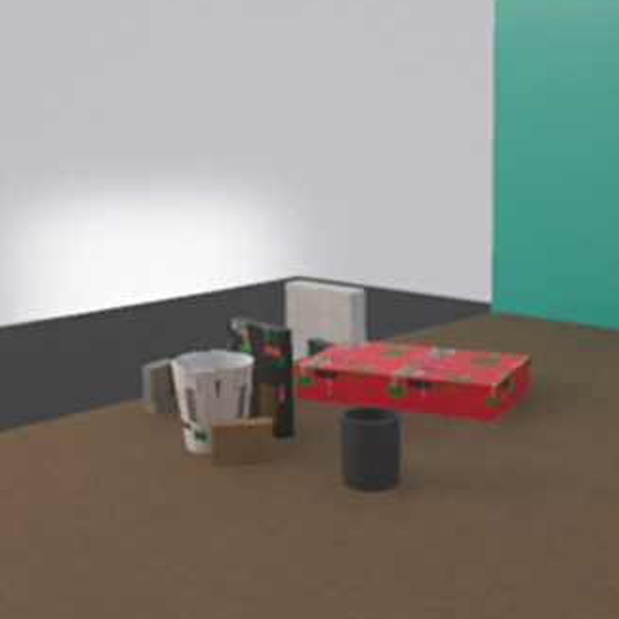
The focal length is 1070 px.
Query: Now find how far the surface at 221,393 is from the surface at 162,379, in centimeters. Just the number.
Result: 16.6
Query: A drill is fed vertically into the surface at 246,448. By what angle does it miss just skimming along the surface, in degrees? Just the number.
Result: 0
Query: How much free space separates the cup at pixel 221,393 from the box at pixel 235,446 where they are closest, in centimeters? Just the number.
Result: 1.0
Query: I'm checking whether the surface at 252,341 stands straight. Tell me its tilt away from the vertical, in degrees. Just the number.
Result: 0
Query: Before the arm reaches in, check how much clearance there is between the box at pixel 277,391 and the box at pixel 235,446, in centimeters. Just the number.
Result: 5.3
